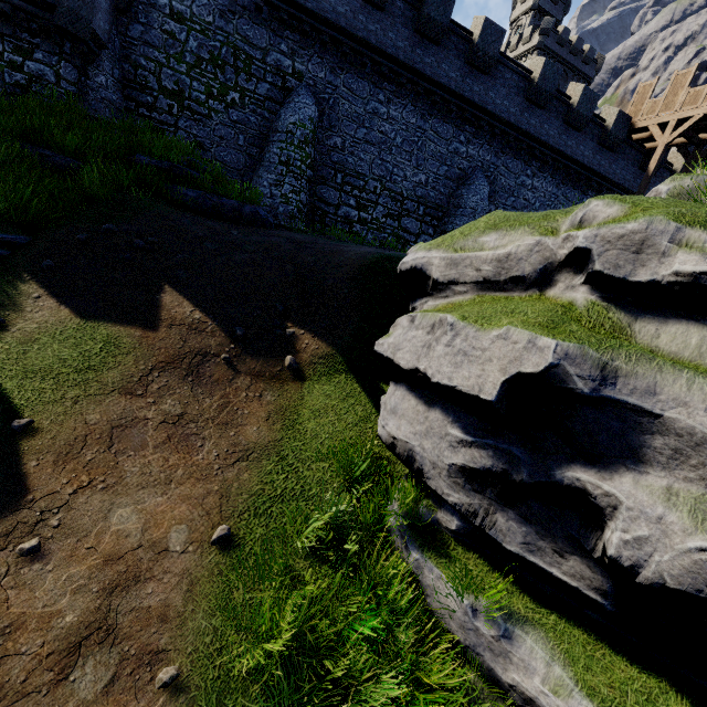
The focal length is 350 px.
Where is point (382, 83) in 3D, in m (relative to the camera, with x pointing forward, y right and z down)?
(17.09, 1.42, -13.06)

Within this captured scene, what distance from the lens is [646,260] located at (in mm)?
3691

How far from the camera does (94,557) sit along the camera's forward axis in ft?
13.5

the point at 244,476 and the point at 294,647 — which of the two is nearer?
the point at 294,647

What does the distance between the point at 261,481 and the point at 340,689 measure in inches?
112

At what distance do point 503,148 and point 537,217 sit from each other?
18.9 m

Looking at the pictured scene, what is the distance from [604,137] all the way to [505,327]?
24980 millimetres

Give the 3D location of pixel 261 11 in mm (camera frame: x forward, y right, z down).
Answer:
(14805, -3863, -14319)

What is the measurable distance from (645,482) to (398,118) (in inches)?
777

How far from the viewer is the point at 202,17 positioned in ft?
47.4

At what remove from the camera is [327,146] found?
17.5 metres

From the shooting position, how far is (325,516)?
5559 millimetres

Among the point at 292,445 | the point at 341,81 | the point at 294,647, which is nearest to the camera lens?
the point at 294,647

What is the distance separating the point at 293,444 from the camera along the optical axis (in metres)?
6.65

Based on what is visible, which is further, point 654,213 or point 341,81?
point 341,81

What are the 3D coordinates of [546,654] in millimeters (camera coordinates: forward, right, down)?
(3875, 2113, 3300)

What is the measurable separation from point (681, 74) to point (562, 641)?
27.8 metres

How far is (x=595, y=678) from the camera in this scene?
3.71 meters

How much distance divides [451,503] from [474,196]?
1902 centimetres

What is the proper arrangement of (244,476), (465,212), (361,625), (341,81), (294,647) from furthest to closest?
(465,212) > (341,81) > (244,476) > (361,625) > (294,647)

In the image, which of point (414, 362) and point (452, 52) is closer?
point (414, 362)

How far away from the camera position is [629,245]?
376 centimetres

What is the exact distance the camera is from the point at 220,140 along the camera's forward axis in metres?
16.1
